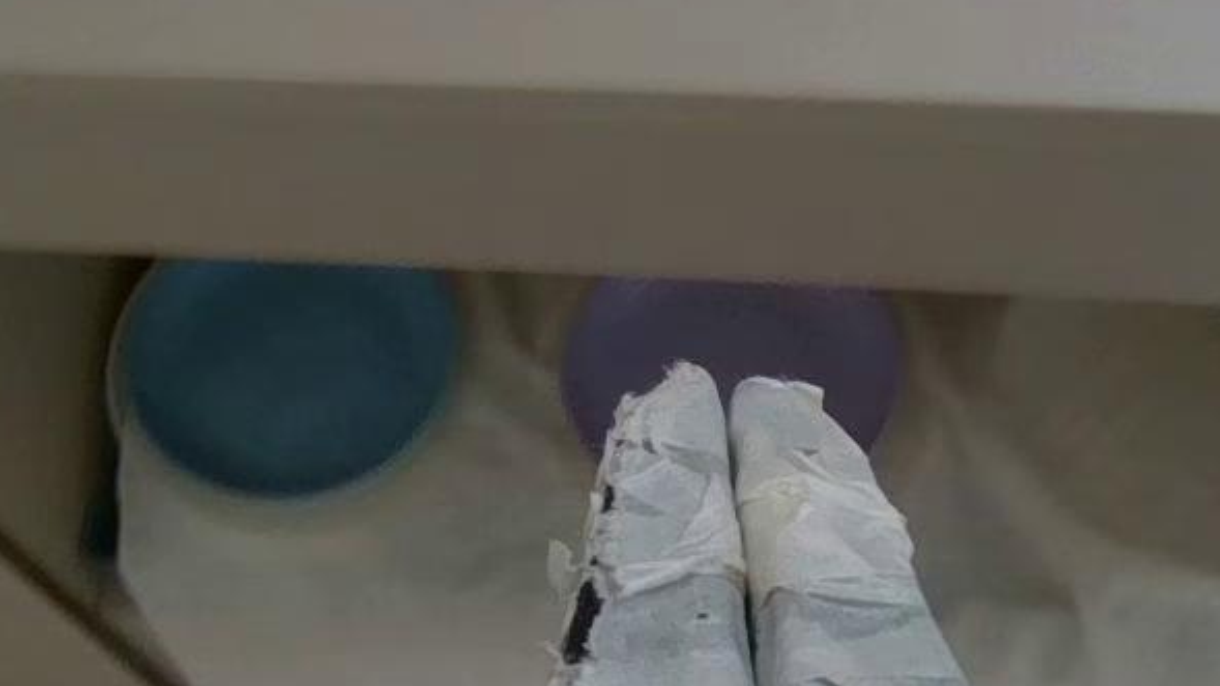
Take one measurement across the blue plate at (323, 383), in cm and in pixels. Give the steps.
Real size ≈ 19.4 cm
Endpoints: (122, 375), (449, 388)
Size in pixels = √((449 − 122)² + (388 − 375)²) = 327 px
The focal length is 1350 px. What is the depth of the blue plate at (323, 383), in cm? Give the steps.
Depth = focal length × real size ÷ size in pixels = 1350 × 19.4 ÷ 327 = 80.1 cm
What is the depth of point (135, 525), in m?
0.789
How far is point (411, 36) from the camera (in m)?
0.372
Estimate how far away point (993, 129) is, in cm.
35.9
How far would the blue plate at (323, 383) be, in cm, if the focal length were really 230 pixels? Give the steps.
Depth = focal length × real size ÷ size in pixels = 230 × 19.4 ÷ 327 = 13.6 cm
